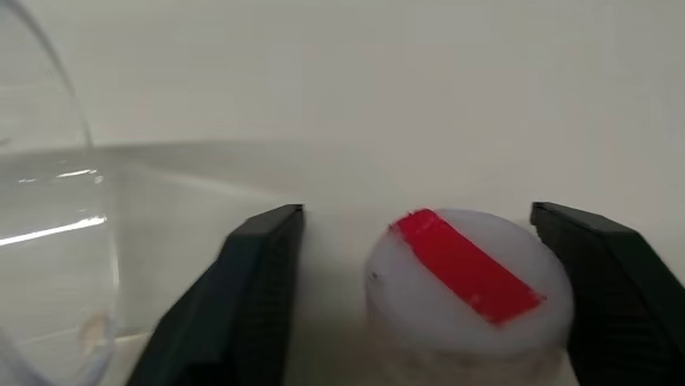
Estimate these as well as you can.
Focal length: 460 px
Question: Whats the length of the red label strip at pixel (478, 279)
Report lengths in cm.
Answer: 2.7 cm

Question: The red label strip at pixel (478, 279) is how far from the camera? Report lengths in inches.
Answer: 3.0 in

